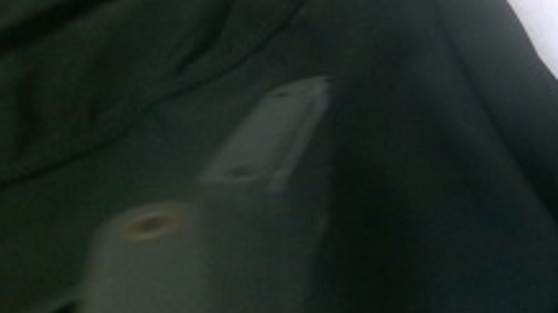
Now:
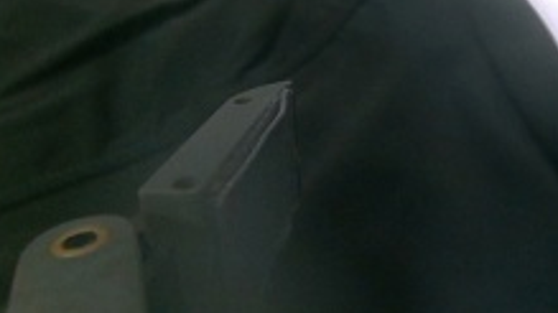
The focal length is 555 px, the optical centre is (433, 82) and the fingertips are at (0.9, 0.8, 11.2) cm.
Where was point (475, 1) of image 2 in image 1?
out of view
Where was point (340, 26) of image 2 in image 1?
[291, 13]
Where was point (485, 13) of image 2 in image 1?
out of view
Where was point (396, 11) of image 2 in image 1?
out of view
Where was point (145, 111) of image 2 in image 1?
[73, 108]
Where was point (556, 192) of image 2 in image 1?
[525, 196]
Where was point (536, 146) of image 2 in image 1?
[504, 149]
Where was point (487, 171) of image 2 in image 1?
[452, 172]
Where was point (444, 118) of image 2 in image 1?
[406, 113]
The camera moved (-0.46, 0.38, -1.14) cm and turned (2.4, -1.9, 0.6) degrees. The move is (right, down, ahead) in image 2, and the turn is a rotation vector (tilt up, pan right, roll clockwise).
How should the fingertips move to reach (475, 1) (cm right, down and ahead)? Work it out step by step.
In image 1: out of view, so can't triangulate
Depth by eye ≈ 16.2 cm
Right of the camera = (x − centre x) × depth ÷ focal length = (475 − 433) × 16.2 ÷ 555 = 1.2 cm
Down from the camera = (y − centre y) × depth ÷ focal length = (1 − 82) × 16.2 ÷ 555 = -2.4 cm
Offset = (right, down, depth) − fingertips = (1.2, -2.4, 16.2) − (0.9, 0.8, 11.2) = (0.3, -3.2, 5.0) cm
Would closing now pinch that exact spot? no
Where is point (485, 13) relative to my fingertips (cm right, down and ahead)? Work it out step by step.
In image 1: out of view, so can't triangulate
Depth by eye ≈ 15.9 cm
Right of the camera = (x − centre x) × depth ÷ focal length = (485 − 433) × 15.9 ÷ 555 = 1.5 cm
Down from the camera = (y − centre y) × depth ÷ focal length = (13 − 82) × 15.9 ÷ 555 = -2.0 cm
Offset = (right, down, depth) − fingertips = (1.5, -2.0, 15.9) − (0.9, 0.8, 11.2) = (0.6, -2.8, 4.7) cm
Would closing now pinch that exact spot? no
